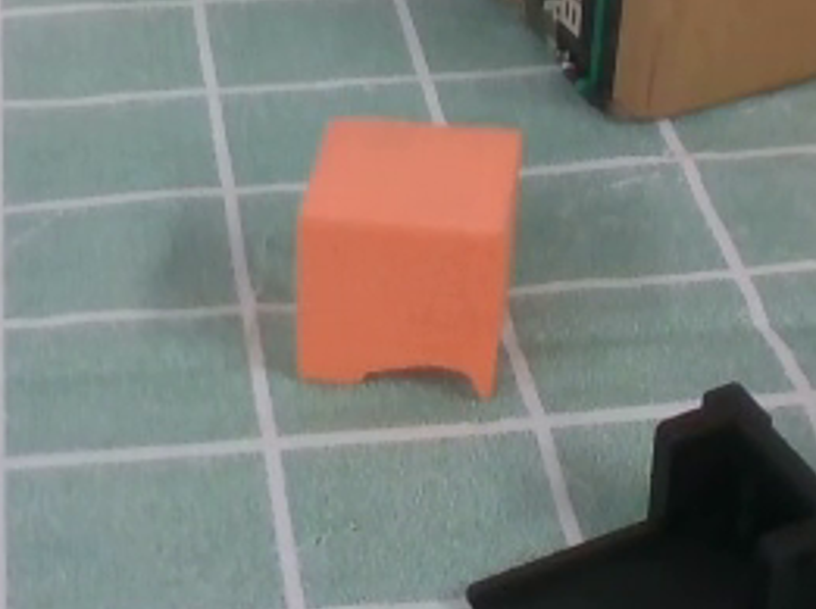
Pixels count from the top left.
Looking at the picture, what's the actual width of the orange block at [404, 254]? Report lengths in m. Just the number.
0.037
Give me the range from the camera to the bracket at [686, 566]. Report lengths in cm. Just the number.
30.5
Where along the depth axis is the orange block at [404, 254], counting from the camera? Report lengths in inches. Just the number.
12.9
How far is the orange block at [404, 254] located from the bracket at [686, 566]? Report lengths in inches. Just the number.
2.8
